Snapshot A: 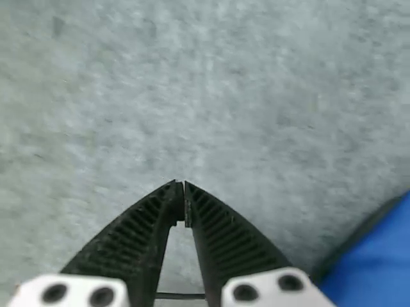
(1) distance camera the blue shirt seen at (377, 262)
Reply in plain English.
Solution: The camera is 20.5 cm from the blue shirt seen at (377, 262).
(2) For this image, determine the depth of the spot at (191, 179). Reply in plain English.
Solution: That's 20.9 cm.
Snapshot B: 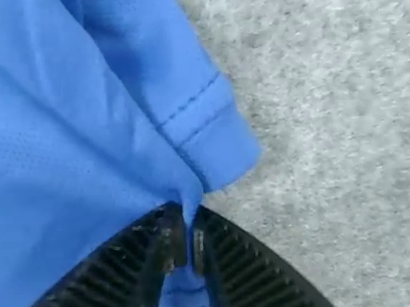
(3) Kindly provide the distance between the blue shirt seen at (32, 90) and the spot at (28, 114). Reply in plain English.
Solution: Roughly 0.7 cm.
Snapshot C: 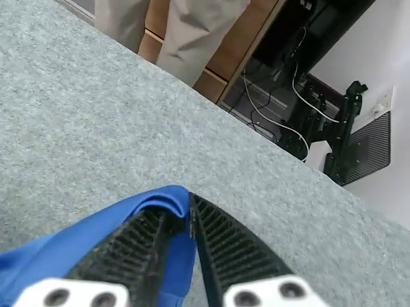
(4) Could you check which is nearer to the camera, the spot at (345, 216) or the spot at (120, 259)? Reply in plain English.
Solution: The spot at (120, 259) sits closer.
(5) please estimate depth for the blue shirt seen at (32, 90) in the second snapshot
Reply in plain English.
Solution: Roughly 12.8 cm.
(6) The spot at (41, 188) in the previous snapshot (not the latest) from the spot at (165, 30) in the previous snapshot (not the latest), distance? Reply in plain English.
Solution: Looks like 6.0 cm.
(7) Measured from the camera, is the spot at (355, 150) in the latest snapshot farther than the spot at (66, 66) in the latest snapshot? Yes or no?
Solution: Yes.
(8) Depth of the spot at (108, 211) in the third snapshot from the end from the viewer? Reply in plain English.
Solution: Maybe 20.9 cm.
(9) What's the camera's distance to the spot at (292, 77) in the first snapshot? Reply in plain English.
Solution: Estimated at 20.7 cm.
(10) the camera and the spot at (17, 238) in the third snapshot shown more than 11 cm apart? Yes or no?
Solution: Yes.
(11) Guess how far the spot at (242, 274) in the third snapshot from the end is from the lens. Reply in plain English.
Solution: Approximately 8.2 cm.
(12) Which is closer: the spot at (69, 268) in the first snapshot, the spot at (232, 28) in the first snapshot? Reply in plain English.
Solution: Going with the spot at (69, 268) in the first snapshot.
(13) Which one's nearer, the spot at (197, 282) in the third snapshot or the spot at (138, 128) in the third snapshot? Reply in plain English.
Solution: The spot at (197, 282) in the third snapshot.
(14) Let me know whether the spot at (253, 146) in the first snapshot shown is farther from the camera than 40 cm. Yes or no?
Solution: No.
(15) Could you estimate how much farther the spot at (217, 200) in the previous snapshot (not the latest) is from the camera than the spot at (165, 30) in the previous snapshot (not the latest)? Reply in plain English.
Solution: The spot at (217, 200) in the previous snapshot (not the latest) is 2.9 cm farther back.
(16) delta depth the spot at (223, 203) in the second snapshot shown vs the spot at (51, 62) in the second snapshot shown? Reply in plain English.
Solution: 3.1 cm more distance.
